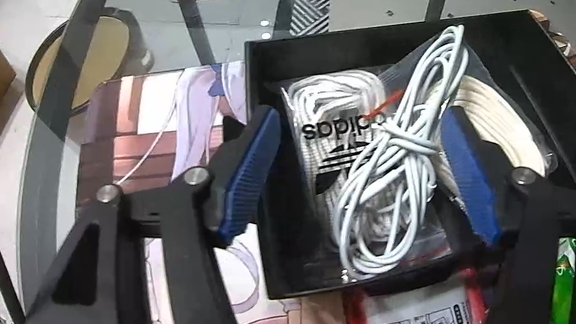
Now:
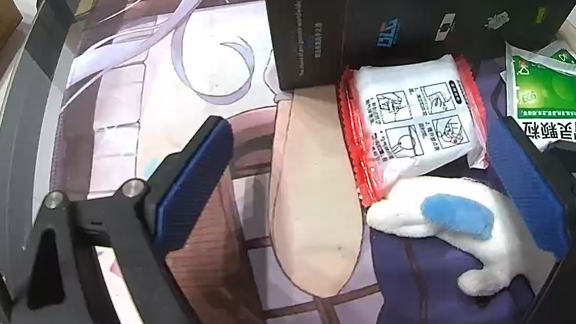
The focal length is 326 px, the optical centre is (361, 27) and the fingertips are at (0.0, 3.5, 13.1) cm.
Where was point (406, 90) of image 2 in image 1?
[411, 319]
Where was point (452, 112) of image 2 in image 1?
out of view
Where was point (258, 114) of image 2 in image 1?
[269, 321]
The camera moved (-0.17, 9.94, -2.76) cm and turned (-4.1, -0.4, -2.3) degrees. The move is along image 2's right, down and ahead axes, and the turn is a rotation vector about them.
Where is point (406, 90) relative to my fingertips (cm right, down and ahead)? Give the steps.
Match in image 1: (411, 319)
Lens distortion: too large to triangulate
Estimated depth ~ 13.9 cm
Right of the camera = (x - centre x) * depth / focal length = (406 - 361) * 13.9 / 326 = 1.9 cm
Down from the camera = (y - centre y) * depth / focal length = (90 - 27) * 13.9 / 326 = 2.7 cm
Offset = (right, down, depth) - fingertips = (1.9, 2.7, 13.9) - (0.0, 3.5, 13.1) = (1.9, -0.8, 0.8) cm
If I closed now, would that point be between the fingertips? maybe
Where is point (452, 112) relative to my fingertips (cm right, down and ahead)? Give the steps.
Match in image 1: out of view, so can't triangulate
Estimated depth ~ 13.3 cm
Right of the camera ~ 3.9 cm
Down from the camera ~ 3.7 cm
Offset = (right, down, depth) - fingertips = (3.9, 3.7, 13.3) - (0.0, 3.5, 13.1) = (3.9, 0.2, 0.2) cm
If I closed now, would that point be between the fingertips? maybe
